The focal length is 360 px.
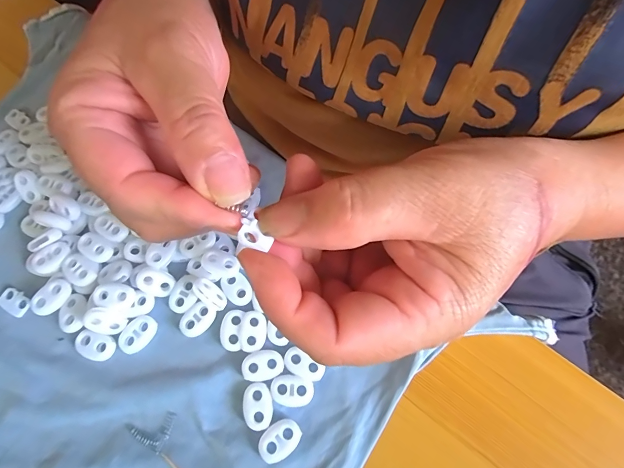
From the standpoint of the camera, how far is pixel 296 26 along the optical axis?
18.0 centimetres

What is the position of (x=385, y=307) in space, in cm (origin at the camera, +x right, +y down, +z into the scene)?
(2.2, 2.2, 11.0)

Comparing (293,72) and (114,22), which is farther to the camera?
(293,72)

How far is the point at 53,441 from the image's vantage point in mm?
176

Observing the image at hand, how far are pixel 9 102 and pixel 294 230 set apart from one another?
27.5cm

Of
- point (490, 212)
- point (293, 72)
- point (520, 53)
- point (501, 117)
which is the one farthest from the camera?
point (293, 72)

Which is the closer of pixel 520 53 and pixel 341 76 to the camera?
pixel 520 53

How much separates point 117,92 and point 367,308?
0.112 meters

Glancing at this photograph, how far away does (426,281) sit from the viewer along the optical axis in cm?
11.4

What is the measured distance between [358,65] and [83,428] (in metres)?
0.230

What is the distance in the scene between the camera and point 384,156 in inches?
8.16

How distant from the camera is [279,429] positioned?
0.593 feet

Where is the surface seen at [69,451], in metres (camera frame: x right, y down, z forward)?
(-0.124, 0.112, 0.176)

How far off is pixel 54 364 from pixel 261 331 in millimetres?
116

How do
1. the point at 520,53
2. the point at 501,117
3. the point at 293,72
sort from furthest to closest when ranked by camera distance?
the point at 293,72 > the point at 501,117 > the point at 520,53

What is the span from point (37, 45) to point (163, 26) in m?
0.242

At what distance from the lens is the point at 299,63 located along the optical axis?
0.606 ft

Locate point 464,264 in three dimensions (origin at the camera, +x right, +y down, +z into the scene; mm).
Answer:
(47, 10, 115)

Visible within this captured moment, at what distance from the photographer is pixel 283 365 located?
0.193 meters

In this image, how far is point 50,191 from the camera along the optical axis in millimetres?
216

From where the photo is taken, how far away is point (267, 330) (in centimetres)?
20.0

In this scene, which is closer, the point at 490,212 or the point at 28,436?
the point at 490,212

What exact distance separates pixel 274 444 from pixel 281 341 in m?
0.050
